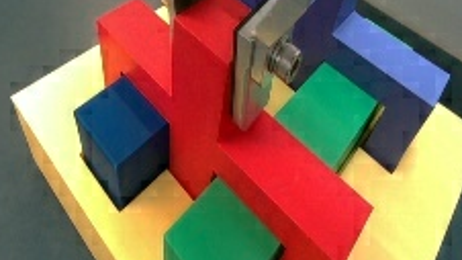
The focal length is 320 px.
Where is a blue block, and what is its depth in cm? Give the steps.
Location: (125, 142)
Edges: (89, 165), (158, 115)
Apparent size = sqrt((158 - 89)^2 + (165 - 115)^2) = 85 px
Actual size ≈ 4.5 cm
Depth = focal length * actual size / apparent size = 320 * 4.5 / 85 = 16.9 cm
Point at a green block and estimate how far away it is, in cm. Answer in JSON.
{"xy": [217, 254], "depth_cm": 13.4}
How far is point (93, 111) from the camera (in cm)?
16.5
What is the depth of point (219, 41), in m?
0.125
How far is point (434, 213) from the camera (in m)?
0.187
